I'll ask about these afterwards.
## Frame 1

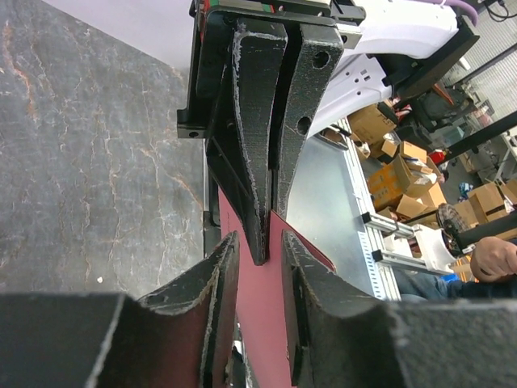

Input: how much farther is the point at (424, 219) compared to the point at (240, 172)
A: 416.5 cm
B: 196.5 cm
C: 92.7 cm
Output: B: 196.5 cm
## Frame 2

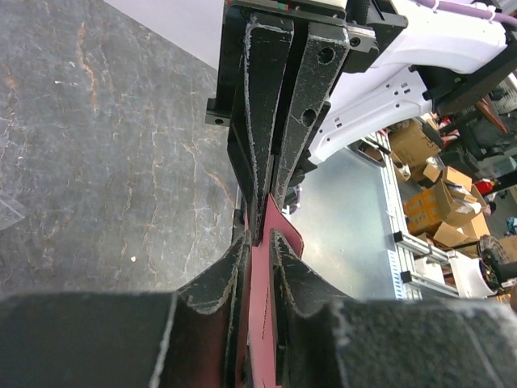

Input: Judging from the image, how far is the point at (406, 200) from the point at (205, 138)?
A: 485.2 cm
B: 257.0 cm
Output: B: 257.0 cm
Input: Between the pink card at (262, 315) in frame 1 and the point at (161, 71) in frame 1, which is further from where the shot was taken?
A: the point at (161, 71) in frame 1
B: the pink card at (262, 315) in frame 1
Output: A: the point at (161, 71) in frame 1
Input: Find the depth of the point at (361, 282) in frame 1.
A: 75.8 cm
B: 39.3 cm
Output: A: 75.8 cm
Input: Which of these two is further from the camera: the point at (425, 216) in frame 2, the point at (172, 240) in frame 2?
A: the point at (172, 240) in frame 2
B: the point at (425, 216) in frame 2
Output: B: the point at (425, 216) in frame 2
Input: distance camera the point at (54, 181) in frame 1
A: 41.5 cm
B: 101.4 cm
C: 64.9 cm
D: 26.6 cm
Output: A: 41.5 cm
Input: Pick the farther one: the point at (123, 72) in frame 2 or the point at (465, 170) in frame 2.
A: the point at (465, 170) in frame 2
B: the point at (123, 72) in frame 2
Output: A: the point at (465, 170) in frame 2
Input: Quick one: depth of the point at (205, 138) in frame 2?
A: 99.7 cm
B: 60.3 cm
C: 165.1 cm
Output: B: 60.3 cm
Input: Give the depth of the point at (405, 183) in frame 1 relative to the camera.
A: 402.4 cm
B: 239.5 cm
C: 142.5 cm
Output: B: 239.5 cm
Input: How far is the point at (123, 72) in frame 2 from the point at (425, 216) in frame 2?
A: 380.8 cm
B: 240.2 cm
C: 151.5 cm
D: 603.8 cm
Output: B: 240.2 cm
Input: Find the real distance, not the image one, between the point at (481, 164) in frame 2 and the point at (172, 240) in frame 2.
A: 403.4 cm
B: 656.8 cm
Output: A: 403.4 cm
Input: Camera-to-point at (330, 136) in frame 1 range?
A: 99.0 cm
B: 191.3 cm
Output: A: 99.0 cm
